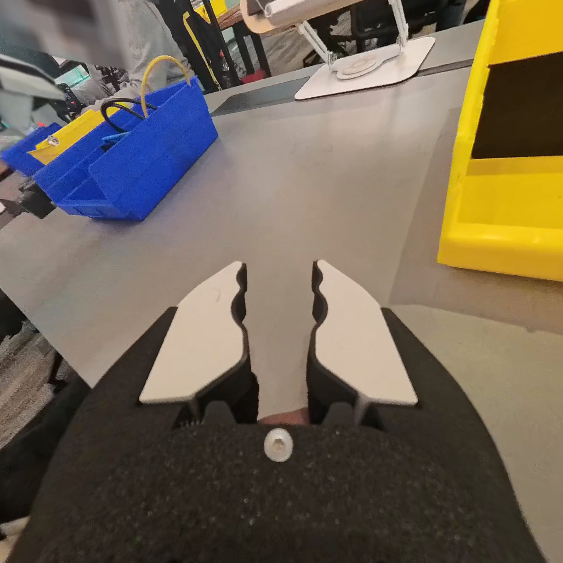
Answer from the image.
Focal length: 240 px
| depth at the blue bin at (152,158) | 15.5in |
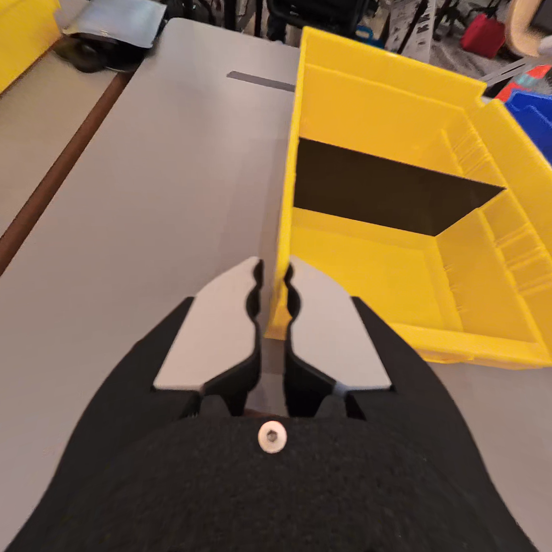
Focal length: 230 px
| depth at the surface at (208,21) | 79.5in |
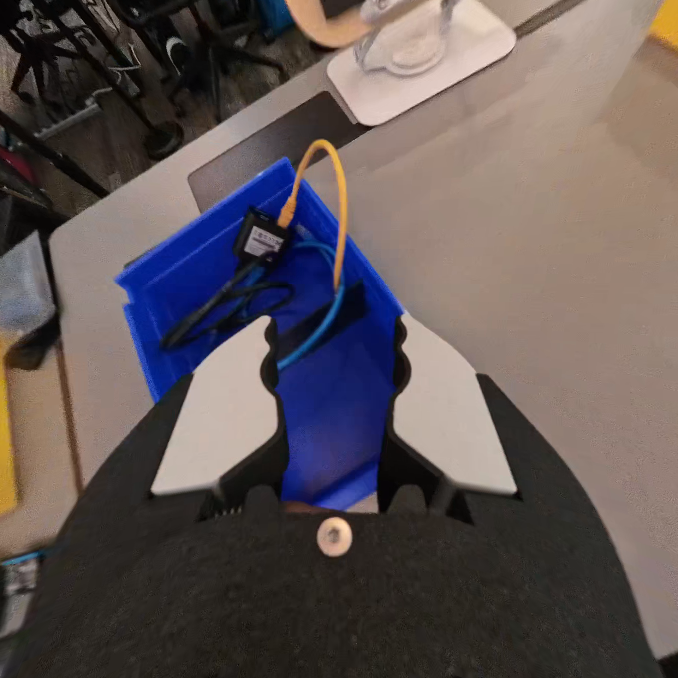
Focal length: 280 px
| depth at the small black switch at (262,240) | 11.9in |
